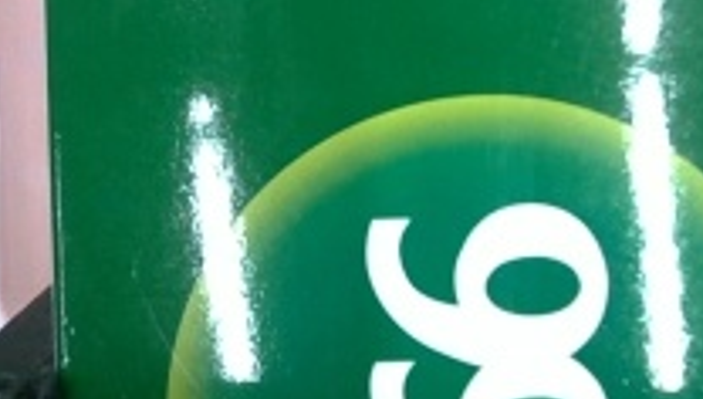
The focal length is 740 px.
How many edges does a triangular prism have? A triangular prism has nine edges.
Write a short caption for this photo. A close-up of a glossy green surface with white lettering turned on its side.
i need the depth for the spot at pixel (28, 62)
Round it. Don't use digits. Nineteen centimetres.
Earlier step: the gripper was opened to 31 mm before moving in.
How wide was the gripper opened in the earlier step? The gripper was opened to 31 mm.
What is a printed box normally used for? Packaging and storing products
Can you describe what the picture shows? A shiny green, box-like item fills most of the view, with part of a yellow-green ringed circle, white sideways characters and bright streaks of reflected light, next to a pinkish area and something dark at the left edge.
In this picture, how far from the camera is the spot at pixel (339, 150)? Round it. Don't use digits. Six centimetres.
